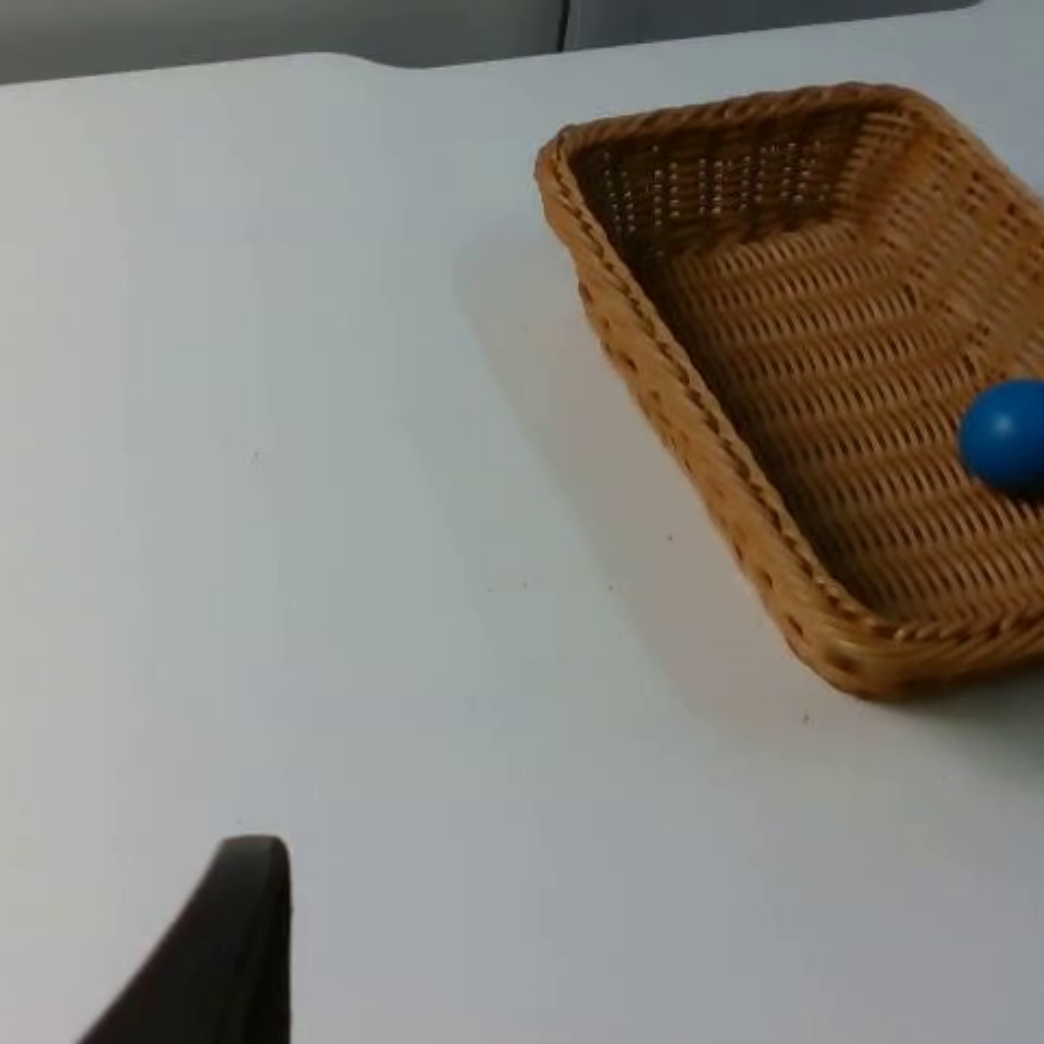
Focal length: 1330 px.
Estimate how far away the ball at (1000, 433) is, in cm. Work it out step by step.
Real size ≈ 4.3 cm
Endpoints: (1000, 383), (1000, 492)
Size in the image = 492 − 383 = 109 px
Distance from the camera = focal length × real size ÷ size in the image = 1330 × 4.3 ÷ 109 = 52.5 cm
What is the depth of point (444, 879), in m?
0.420
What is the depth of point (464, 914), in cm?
41.3
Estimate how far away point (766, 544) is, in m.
0.448
